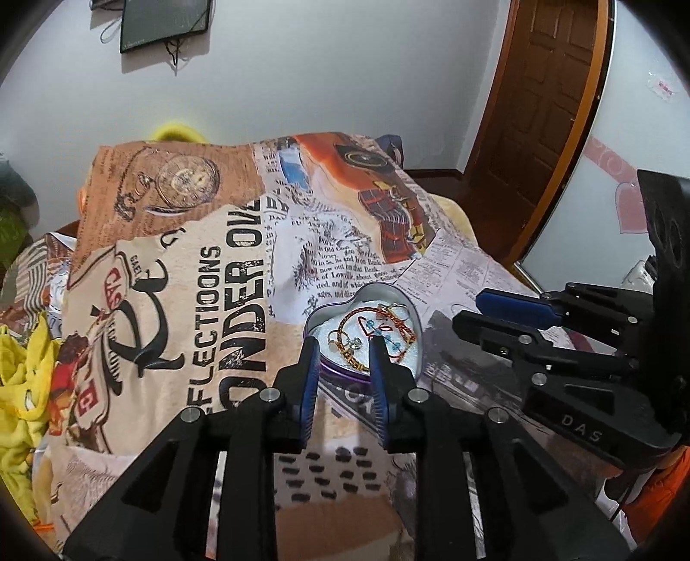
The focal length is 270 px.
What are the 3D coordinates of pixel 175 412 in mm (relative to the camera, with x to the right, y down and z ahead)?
(-121, 96, 143)

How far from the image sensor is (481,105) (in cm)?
152.7

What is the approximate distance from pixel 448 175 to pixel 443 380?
86.09 inches

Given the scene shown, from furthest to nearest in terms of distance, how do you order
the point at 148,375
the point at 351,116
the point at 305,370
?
1. the point at 351,116
2. the point at 148,375
3. the point at 305,370

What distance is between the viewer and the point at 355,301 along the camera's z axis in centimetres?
23.6

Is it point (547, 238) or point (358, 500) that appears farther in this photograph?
point (547, 238)

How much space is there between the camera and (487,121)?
60.98 inches

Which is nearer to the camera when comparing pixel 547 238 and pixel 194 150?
pixel 194 150

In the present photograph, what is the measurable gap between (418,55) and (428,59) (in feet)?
0.262

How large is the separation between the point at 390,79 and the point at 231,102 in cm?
88.8

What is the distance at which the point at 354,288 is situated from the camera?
0.937ft

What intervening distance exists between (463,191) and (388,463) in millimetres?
2132

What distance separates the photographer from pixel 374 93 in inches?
48.66

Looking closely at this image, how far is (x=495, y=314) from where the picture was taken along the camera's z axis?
0.470 ft

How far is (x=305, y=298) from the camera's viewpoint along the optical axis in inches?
10.08

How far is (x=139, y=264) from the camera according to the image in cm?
29.0

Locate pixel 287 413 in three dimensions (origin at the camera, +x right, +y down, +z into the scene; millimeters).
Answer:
(-18, 43, 75)

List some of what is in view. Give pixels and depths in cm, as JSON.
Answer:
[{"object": "heart-shaped tin", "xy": [320, 320], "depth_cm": 21.7}, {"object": "printed blanket", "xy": [194, 268], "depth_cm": 23.9}]
